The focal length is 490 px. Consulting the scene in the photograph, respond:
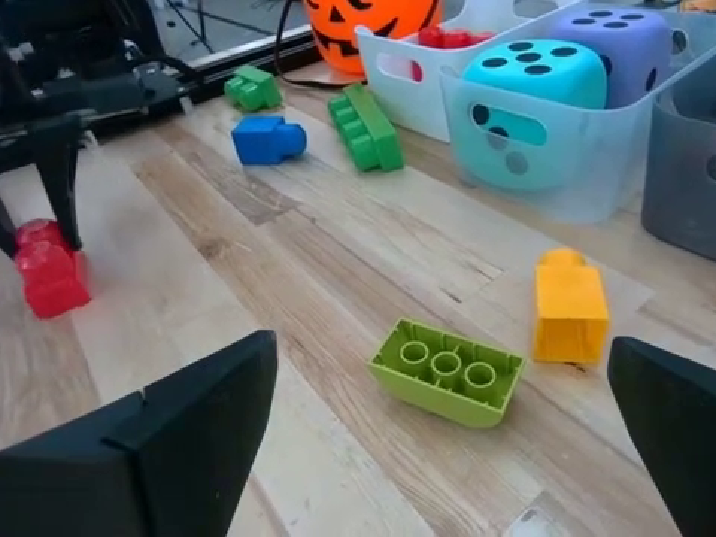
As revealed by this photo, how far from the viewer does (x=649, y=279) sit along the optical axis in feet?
0.85

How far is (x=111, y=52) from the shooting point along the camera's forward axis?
52.9 centimetres

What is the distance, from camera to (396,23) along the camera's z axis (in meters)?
0.51

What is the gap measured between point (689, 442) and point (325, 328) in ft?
0.70

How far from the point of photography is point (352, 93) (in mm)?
461

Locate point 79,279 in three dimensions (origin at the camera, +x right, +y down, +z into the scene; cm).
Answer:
(-17.8, 0.7, 32.9)

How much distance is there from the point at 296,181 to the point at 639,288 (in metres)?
0.27

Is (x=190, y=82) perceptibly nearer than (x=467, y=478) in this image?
No

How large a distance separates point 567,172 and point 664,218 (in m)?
0.06

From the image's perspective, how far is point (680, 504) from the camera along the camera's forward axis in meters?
0.08

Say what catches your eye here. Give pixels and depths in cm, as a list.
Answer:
- green brick (445, 370): 21.9 cm

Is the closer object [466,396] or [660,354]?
[660,354]

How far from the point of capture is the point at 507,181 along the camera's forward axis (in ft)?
1.09

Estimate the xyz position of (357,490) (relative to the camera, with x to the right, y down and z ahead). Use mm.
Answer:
(0, 92, 202)

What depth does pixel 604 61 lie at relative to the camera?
33.4 cm

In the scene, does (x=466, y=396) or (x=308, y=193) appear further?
(x=308, y=193)

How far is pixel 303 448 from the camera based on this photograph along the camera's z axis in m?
0.22

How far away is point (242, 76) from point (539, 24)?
0.32m
